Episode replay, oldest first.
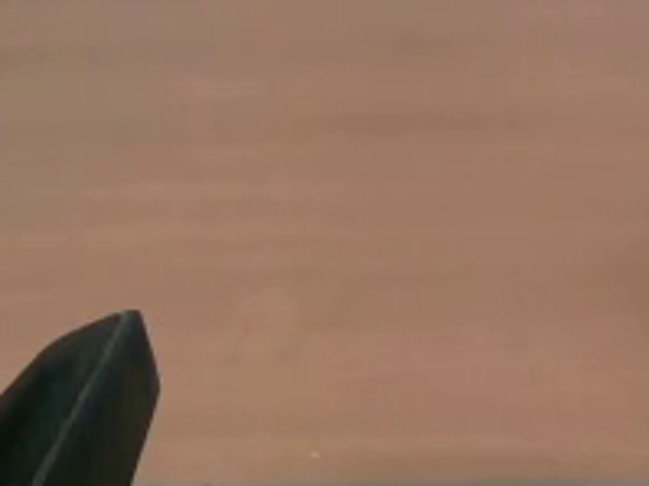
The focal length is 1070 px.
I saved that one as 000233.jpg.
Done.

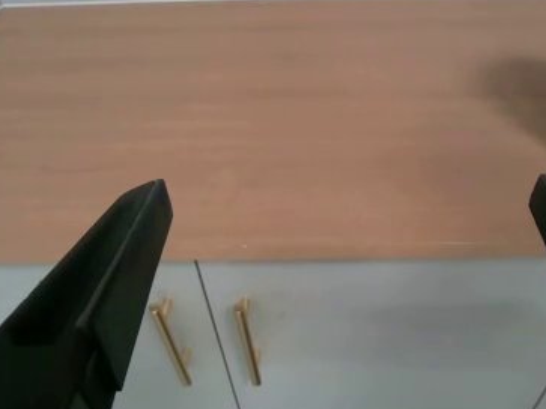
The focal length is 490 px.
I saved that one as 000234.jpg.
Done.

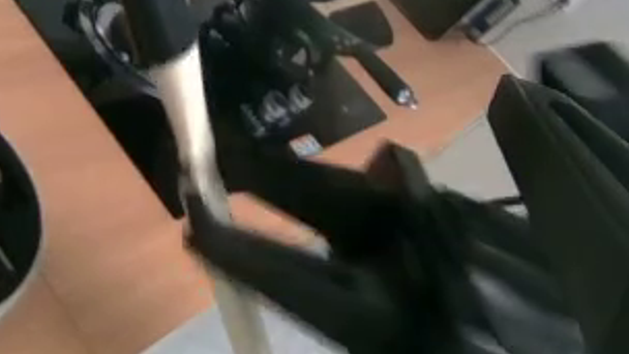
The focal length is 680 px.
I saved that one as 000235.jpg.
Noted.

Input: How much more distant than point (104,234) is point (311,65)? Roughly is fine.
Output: 15 inches
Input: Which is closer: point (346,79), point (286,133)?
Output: point (286,133)
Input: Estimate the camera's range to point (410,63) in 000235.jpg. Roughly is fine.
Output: 58 inches
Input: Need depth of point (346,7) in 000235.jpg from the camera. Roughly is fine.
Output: 43 inches
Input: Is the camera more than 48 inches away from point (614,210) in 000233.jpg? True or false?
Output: false
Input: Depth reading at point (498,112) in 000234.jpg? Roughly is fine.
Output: 21 inches
